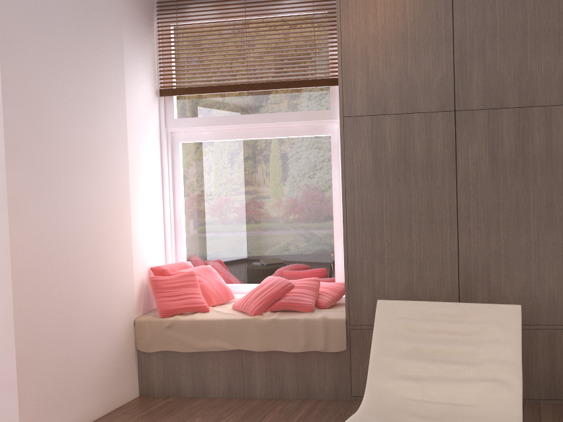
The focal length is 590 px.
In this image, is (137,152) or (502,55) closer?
(502,55)

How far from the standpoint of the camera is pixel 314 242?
4.46 m

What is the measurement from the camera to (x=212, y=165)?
15.0ft

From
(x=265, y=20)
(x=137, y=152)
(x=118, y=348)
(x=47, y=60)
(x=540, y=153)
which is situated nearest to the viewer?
(x=47, y=60)

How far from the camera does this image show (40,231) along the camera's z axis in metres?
3.19

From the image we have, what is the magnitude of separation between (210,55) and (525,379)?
3.10 m

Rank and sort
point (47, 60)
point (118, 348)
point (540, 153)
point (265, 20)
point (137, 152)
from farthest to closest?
point (265, 20)
point (137, 152)
point (118, 348)
point (540, 153)
point (47, 60)

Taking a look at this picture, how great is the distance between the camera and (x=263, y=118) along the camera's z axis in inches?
174

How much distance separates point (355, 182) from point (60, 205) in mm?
1753

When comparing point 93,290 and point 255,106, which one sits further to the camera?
point 255,106

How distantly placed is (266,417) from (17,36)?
8.28 feet

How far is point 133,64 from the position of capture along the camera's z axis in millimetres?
4053

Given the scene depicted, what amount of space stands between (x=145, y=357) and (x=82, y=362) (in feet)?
1.81

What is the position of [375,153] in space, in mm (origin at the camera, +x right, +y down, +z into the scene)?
(586, -356, 3653)

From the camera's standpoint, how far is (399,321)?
2.91 m

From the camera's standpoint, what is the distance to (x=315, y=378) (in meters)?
3.75

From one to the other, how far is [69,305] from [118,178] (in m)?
0.89

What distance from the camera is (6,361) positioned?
9.84 ft

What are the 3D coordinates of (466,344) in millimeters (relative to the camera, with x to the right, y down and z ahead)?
(880, 636, 2772)

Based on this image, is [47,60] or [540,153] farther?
[540,153]

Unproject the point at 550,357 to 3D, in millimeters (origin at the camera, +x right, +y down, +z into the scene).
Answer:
(1628, 888, 3514)

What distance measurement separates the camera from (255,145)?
14.8ft

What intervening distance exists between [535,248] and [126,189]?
2.61 m
